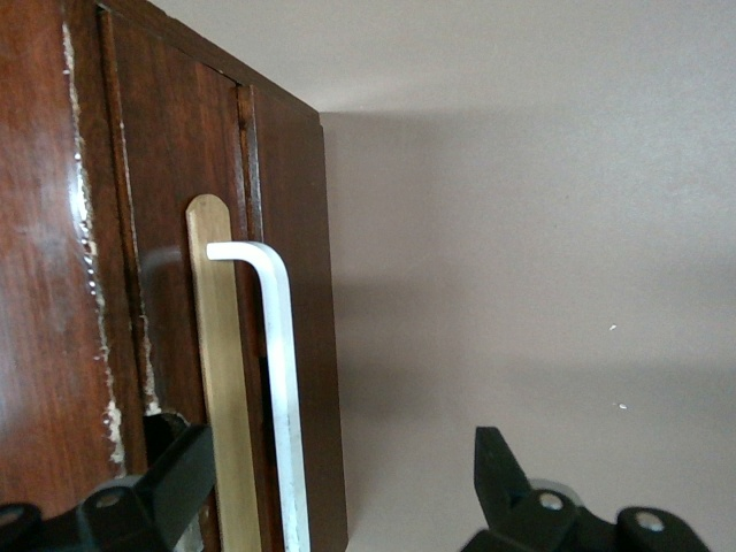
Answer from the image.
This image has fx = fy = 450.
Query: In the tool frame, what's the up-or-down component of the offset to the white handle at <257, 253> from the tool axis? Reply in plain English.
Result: Approximately 7.2 centimeters up.
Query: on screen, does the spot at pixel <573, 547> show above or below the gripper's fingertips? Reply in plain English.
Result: The spot at pixel <573, 547> appears below the gripper's fingertips in the image.
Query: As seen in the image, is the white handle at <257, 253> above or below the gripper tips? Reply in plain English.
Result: The white handle at <257, 253> appears above the gripper tips in the image.
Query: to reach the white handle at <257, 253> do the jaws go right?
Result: no
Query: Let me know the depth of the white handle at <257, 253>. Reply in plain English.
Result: 18.4 centimeters.
